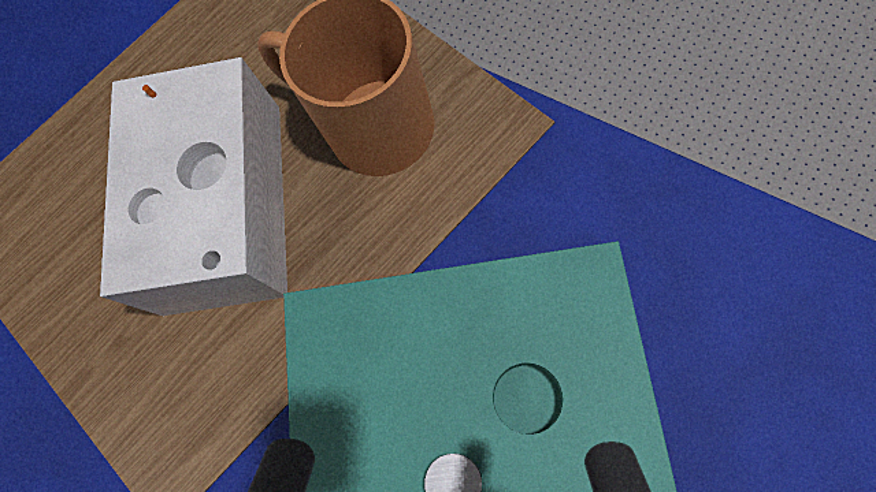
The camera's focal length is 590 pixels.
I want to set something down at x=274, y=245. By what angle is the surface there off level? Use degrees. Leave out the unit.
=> 90
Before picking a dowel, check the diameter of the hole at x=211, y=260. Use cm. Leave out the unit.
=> 1
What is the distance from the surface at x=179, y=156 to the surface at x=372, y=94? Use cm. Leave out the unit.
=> 13
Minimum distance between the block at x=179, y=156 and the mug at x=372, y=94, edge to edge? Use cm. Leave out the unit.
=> 1
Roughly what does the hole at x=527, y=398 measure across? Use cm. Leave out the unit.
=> 4
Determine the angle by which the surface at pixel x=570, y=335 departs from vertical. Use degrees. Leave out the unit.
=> 90
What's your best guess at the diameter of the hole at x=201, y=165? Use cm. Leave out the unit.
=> 3
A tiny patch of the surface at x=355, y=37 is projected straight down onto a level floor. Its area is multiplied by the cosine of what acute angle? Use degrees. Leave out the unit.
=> 90
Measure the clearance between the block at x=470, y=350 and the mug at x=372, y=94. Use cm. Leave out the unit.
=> 8
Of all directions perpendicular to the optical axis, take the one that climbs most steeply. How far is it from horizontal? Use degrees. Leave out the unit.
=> 19
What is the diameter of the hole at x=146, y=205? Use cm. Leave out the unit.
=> 2
